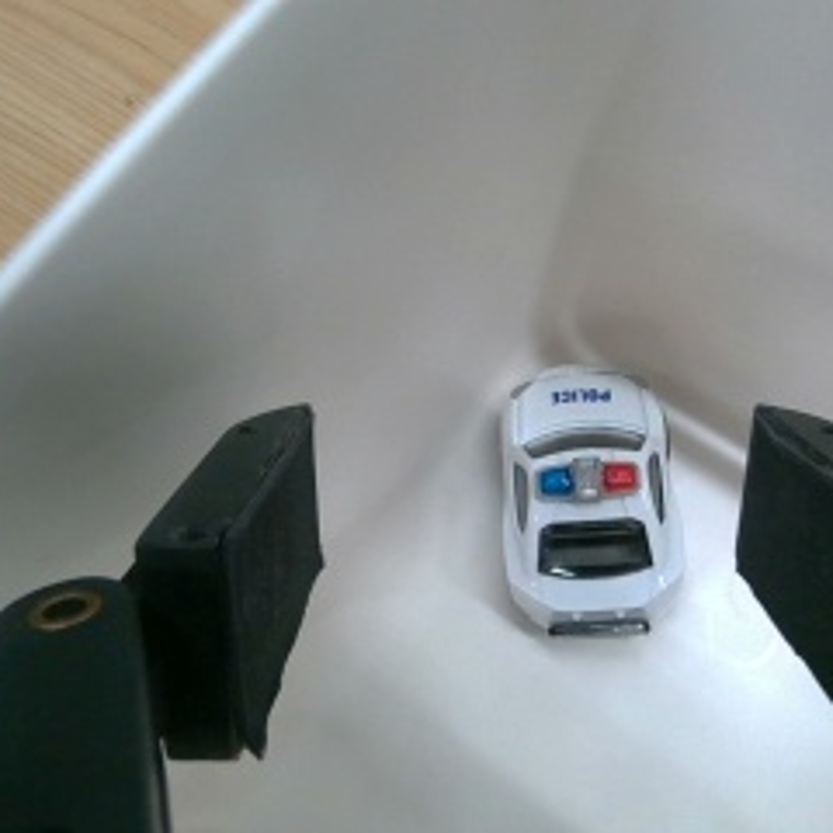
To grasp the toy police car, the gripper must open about 3.7 centimetres.
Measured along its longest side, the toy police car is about 6.2 centimetres.
